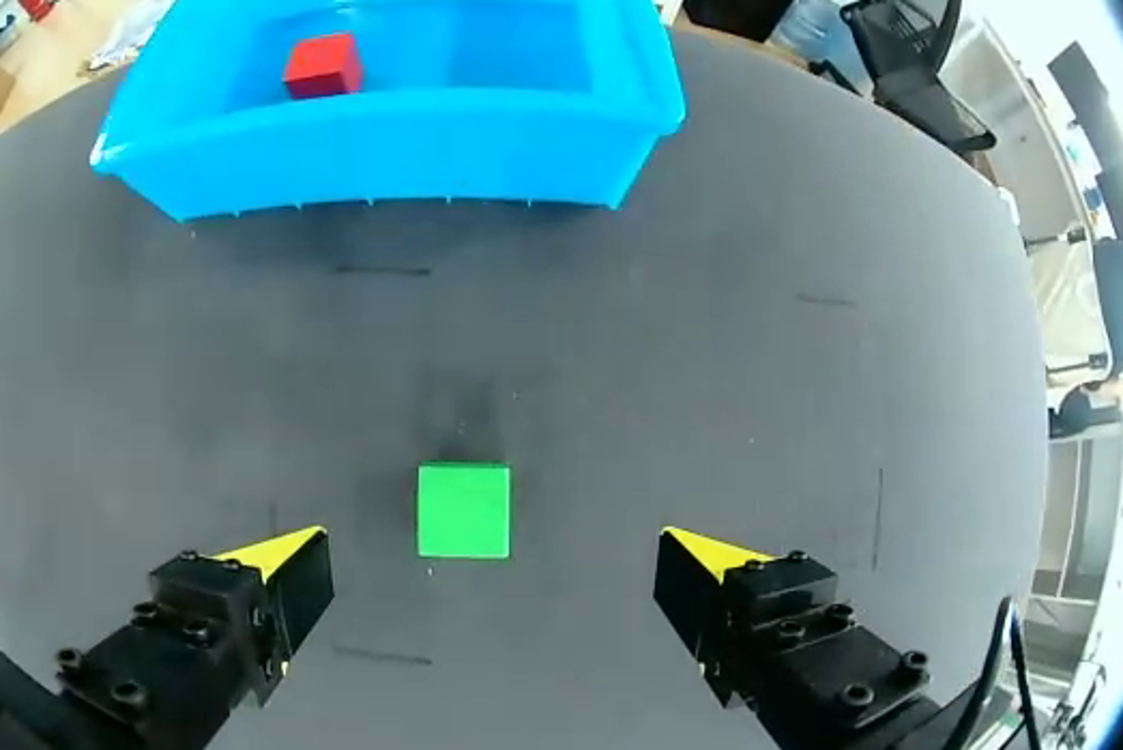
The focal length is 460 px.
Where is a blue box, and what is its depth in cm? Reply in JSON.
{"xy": [389, 147], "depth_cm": 13.8}
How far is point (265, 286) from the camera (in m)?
0.169
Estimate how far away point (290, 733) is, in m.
0.142
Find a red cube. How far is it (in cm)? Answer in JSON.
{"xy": [325, 65], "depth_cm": 15.3}
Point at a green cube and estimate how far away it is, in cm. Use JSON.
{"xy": [462, 512], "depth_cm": 13.5}
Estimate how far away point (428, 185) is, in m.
0.168
